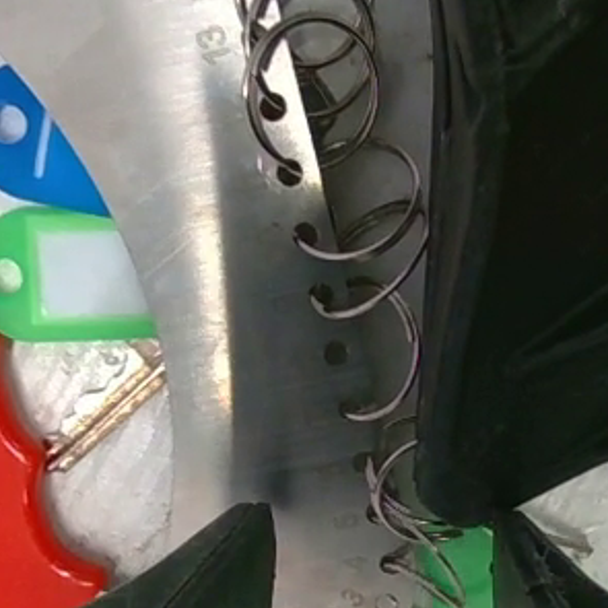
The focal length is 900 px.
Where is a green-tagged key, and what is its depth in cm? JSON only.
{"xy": [54, 289], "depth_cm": 15.0}
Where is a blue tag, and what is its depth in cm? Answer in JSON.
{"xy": [25, 155], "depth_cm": 14.2}
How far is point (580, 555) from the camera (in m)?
0.177
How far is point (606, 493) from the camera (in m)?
0.173
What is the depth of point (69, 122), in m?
0.142
